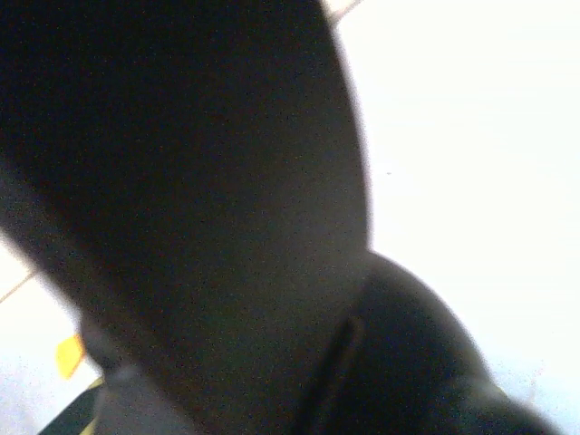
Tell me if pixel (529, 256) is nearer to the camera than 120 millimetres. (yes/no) no
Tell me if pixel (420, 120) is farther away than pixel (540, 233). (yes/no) yes
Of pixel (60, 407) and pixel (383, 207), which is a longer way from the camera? My answer is pixel (60, 407).
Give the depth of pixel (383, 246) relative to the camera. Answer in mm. It's 298 millimetres away.
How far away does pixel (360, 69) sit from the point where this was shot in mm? It's roughly 398 millimetres from the lens.
